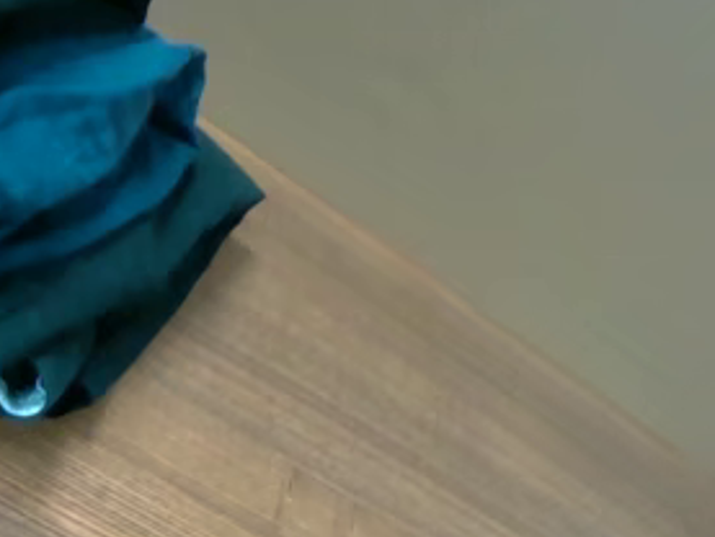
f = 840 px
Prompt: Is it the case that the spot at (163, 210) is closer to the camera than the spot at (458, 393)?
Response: yes

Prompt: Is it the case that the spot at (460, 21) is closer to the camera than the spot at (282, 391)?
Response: no

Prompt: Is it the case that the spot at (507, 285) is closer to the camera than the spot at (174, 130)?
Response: no

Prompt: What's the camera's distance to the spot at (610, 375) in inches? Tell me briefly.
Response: The camera is separated from the spot at (610, 375) by 27.3 inches.

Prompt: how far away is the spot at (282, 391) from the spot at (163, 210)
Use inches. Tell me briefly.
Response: The distance separating the spot at (163, 210) and the spot at (282, 391) is roughly 4.7 inches.

